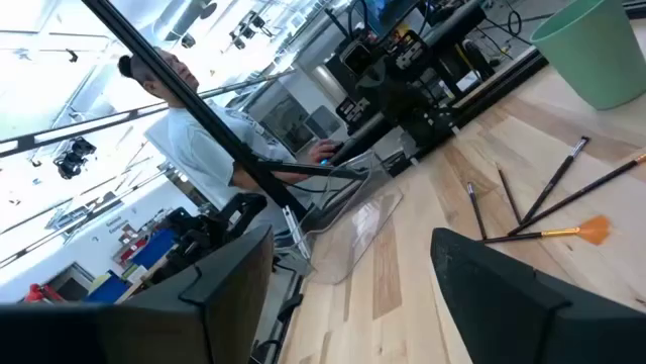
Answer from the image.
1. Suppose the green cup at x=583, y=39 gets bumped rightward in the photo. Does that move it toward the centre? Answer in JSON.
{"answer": "no"}
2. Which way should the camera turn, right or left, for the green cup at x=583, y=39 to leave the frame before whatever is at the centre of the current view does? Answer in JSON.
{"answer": "left"}
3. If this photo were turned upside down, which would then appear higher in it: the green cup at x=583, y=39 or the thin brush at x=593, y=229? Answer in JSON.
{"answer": "the thin brush"}
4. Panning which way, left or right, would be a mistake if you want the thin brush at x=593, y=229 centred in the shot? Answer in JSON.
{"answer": "left"}
